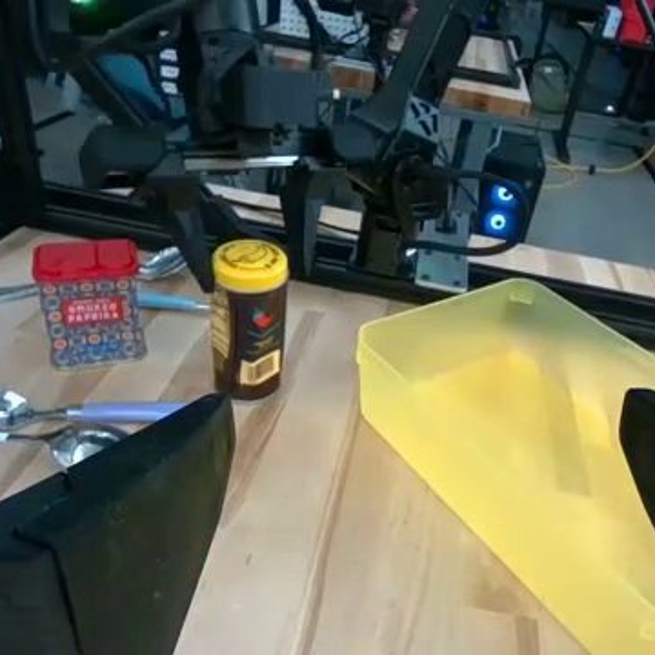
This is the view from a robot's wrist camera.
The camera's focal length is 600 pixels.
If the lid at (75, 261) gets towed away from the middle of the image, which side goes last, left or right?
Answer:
right
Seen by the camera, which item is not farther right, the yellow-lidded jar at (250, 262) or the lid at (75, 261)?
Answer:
the lid
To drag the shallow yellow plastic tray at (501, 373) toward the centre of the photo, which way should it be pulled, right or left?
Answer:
left
